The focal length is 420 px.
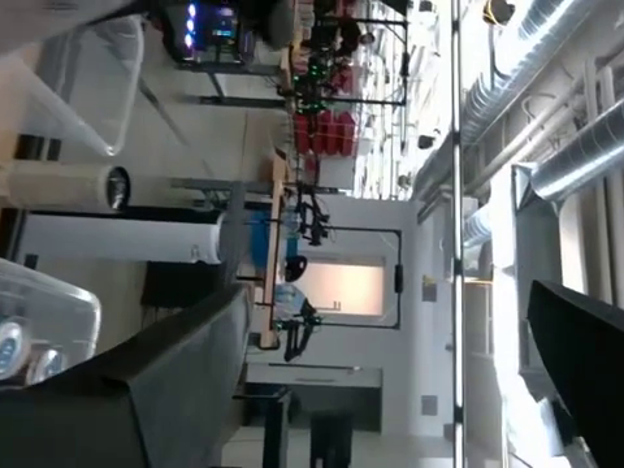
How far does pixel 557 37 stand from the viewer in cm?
301.9

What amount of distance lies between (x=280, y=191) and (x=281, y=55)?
1.08 m

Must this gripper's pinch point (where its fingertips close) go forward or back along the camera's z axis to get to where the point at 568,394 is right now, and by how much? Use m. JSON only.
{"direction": "back", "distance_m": 0.022}

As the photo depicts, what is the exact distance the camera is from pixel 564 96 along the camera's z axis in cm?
315.3

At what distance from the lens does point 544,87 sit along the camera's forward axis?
3.61 meters

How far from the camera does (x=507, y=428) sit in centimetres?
304.7

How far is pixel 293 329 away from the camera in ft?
11.12

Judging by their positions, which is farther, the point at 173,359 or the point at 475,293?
the point at 475,293

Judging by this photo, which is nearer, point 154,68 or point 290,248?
point 154,68

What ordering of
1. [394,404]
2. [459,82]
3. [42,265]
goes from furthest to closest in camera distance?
[394,404] > [459,82] > [42,265]

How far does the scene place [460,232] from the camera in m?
3.74

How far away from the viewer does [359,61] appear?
4.44 meters

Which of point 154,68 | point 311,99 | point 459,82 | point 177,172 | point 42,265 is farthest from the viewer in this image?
point 459,82

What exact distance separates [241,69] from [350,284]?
8.767 feet

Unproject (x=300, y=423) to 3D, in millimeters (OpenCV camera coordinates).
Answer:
(-93, 1708, 3826)

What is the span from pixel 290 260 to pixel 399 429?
2794 mm

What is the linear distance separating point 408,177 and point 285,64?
2.38 meters

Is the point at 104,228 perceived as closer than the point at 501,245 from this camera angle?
Yes

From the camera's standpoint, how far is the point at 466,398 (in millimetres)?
3521

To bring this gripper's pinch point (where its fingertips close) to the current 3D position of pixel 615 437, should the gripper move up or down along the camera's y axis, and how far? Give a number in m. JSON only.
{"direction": "down", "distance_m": 0.020}

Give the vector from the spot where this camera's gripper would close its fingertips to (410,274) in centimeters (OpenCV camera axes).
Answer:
(120.9, 48.9, 507.1)

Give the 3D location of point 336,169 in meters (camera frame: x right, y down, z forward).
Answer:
(0.298, -0.774, 5.053)

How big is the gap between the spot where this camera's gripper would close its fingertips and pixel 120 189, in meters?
0.48

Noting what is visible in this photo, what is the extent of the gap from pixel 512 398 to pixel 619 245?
1330mm

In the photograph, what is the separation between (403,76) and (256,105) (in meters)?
1.61

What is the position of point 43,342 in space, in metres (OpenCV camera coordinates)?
(-0.261, 0.106, 0.430)

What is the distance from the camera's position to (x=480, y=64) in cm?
416.2
